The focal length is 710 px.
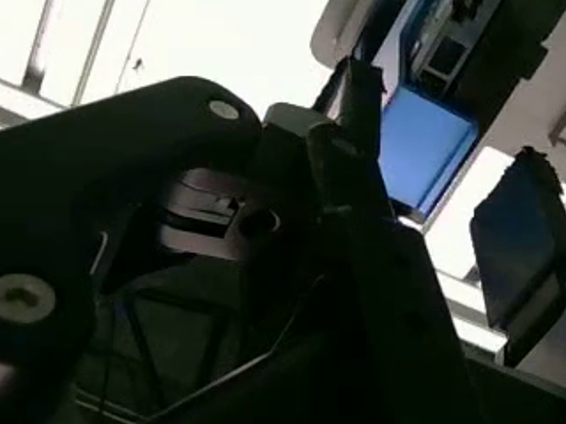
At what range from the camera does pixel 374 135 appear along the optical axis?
0.394ft

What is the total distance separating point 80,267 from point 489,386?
4.9 centimetres

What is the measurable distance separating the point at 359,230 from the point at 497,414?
0.028m

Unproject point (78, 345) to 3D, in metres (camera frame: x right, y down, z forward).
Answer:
(-0.018, 0.012, 0.067)

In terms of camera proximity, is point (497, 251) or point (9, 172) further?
point (497, 251)

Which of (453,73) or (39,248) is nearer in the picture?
(39,248)

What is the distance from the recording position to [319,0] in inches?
11.94

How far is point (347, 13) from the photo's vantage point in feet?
0.979

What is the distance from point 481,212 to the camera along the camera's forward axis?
15.3 centimetres

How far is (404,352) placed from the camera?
0.245 ft

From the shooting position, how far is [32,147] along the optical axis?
3.40 inches

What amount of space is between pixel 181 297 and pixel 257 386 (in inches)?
53.86

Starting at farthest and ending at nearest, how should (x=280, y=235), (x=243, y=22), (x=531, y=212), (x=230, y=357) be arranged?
(x=230, y=357) → (x=243, y=22) → (x=531, y=212) → (x=280, y=235)

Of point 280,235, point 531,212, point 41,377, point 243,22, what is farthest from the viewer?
point 243,22

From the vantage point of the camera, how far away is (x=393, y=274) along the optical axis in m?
0.085

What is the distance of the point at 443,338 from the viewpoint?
0.258ft

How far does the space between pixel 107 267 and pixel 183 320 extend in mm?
1384

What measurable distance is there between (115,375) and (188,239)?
1470 mm

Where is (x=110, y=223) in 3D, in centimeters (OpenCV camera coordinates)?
(-2.1, 0.1, 9.1)

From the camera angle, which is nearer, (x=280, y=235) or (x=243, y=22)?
(x=280, y=235)

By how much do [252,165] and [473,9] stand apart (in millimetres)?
68

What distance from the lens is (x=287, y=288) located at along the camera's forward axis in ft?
0.344

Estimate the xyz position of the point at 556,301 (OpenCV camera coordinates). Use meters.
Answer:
(0.046, 0.015, 0.115)
